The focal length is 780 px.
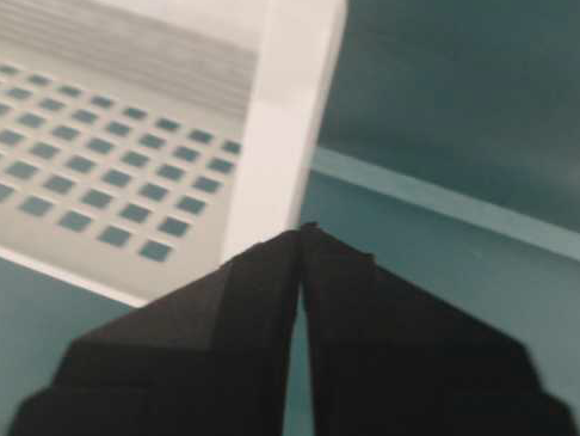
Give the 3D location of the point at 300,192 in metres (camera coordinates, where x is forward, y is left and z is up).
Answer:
(0.229, -0.003, 0.007)

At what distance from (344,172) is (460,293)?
79mm

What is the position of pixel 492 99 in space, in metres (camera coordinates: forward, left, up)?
(0.317, -0.082, 0.048)

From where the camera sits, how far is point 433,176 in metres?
0.340

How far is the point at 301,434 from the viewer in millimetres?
435

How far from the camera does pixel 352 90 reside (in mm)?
333

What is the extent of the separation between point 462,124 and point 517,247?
0.062 metres

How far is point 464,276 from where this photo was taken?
1.179ft

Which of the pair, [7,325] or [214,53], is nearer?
[214,53]

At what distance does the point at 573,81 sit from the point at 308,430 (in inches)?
9.32

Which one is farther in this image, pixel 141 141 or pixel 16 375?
pixel 16 375

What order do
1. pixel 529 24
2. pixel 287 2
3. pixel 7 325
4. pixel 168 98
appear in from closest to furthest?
pixel 287 2
pixel 529 24
pixel 168 98
pixel 7 325

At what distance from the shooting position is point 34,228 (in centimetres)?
27.0

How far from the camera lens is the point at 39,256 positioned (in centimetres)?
26.0

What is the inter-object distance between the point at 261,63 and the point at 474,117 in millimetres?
146

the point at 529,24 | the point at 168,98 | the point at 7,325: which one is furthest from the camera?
the point at 7,325

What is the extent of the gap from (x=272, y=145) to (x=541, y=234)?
0.561 ft

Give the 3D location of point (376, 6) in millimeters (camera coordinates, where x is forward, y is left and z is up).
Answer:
(313, -35, 84)

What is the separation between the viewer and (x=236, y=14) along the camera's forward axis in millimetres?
326

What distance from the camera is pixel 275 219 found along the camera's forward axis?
225 millimetres

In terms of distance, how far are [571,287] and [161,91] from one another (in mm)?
203

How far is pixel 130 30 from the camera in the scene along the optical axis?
1.121ft

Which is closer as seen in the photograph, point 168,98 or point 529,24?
point 529,24
